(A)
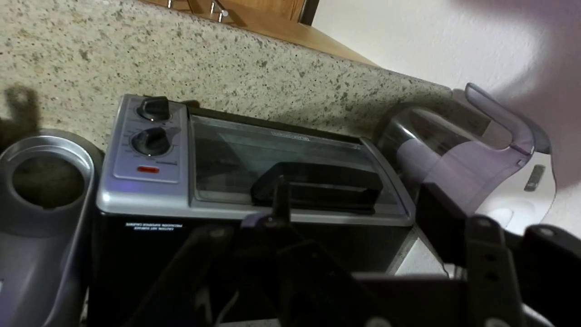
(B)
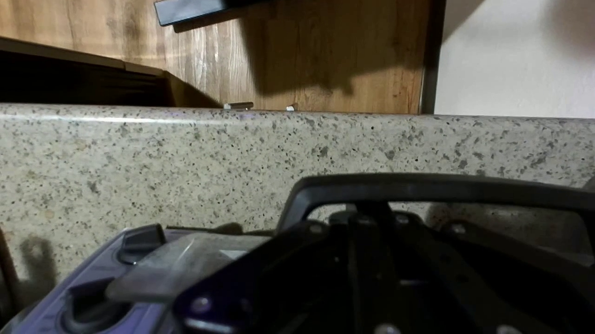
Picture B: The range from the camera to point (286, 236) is 115 millimetres.
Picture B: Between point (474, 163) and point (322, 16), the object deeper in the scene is point (322, 16).
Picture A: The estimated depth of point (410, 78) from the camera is 595 millimetres.
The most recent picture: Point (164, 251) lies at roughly 260 millimetres from the camera.
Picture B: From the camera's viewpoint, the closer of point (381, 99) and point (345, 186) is point (345, 186).
